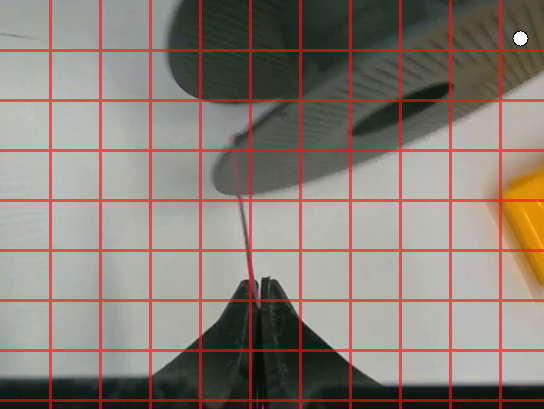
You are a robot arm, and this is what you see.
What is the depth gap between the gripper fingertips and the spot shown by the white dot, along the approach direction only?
~8.4 centimeters.
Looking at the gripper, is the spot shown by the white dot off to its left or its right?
Right.
